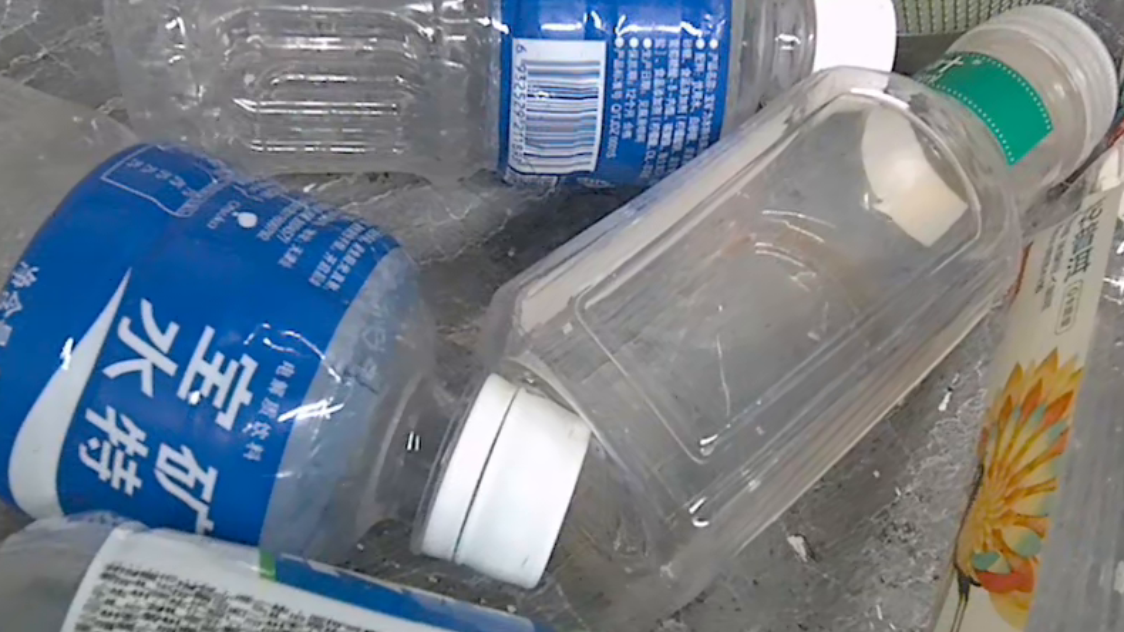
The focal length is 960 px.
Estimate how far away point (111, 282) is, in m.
0.141
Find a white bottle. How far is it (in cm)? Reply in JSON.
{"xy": [443, 23], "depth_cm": 18.2}
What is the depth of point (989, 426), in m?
0.198
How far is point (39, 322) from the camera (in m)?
0.138
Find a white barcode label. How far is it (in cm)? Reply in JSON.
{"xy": [557, 100], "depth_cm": 19.1}
